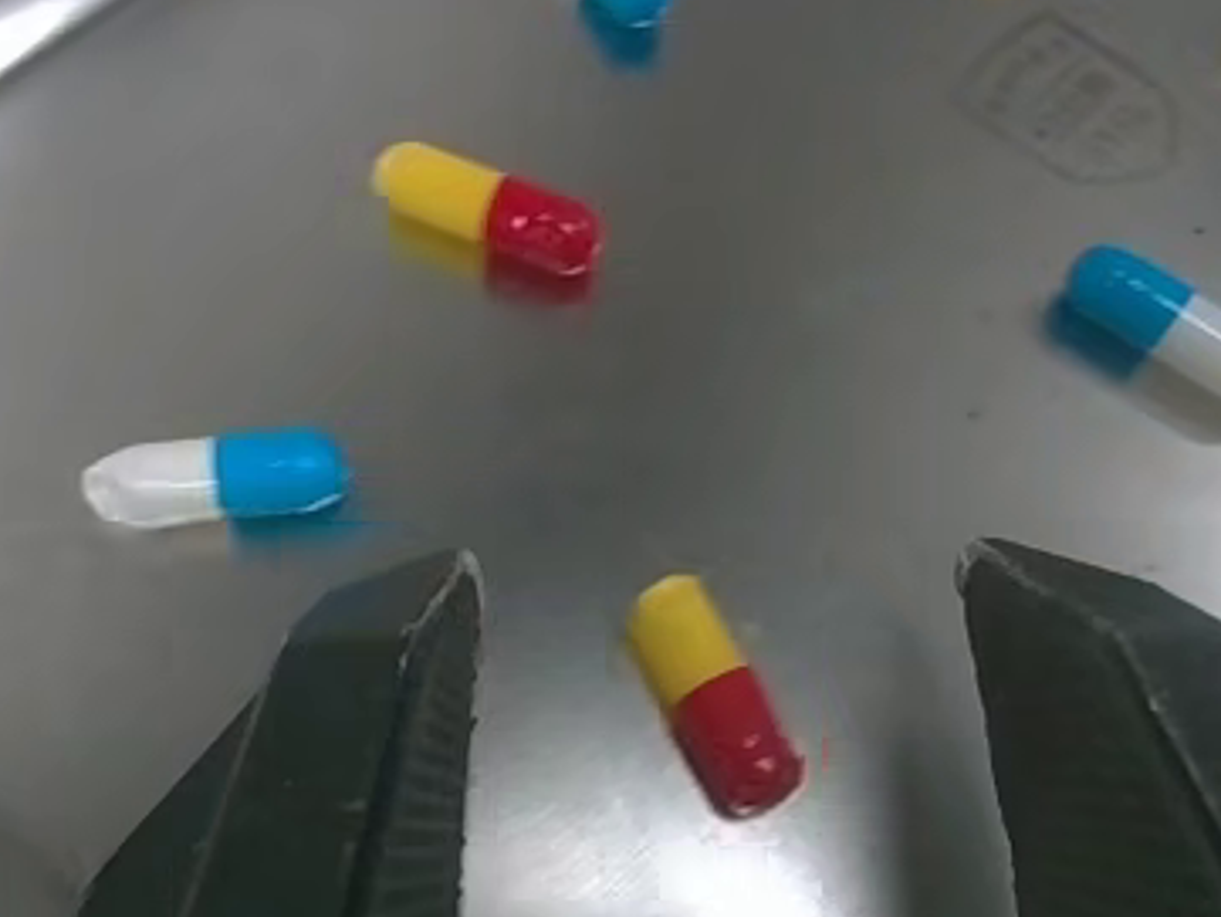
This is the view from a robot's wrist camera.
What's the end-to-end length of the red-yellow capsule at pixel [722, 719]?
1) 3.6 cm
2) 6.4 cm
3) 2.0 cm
3
